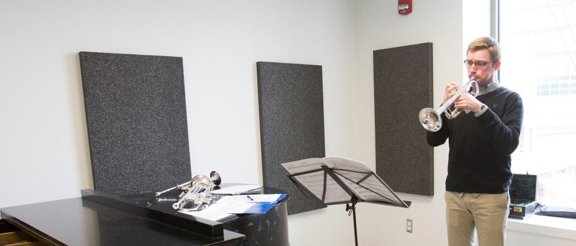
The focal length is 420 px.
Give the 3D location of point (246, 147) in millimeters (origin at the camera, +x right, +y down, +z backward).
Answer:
(-303, 180, -3099)

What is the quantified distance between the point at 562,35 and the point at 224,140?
2.48 m

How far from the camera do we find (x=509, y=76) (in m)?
3.19

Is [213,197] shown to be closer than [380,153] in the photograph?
Yes

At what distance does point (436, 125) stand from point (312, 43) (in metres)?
1.60

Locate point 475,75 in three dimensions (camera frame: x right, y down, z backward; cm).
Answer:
(97, -24, -217)

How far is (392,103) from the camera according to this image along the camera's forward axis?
11.3 ft

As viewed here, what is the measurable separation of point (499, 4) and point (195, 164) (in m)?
2.56

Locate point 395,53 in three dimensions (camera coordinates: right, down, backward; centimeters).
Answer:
(87, -56, -340)

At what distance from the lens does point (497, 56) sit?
213 cm

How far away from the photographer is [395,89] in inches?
135

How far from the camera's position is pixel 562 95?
294 centimetres

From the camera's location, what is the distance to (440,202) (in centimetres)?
323

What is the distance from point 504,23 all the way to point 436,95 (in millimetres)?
746

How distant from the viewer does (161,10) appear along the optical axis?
8.76 feet

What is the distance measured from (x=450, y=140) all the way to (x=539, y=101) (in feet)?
3.99

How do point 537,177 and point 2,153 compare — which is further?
point 537,177

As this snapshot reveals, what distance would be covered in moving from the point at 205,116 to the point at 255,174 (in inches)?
23.6

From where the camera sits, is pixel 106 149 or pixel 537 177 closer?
pixel 106 149

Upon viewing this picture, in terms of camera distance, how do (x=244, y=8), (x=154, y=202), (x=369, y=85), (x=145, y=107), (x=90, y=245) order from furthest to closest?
(x=369, y=85) → (x=244, y=8) → (x=145, y=107) → (x=154, y=202) → (x=90, y=245)

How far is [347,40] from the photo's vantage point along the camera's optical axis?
3.73 m

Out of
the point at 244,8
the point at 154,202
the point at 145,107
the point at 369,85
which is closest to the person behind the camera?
the point at 154,202

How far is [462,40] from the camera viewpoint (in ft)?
9.90
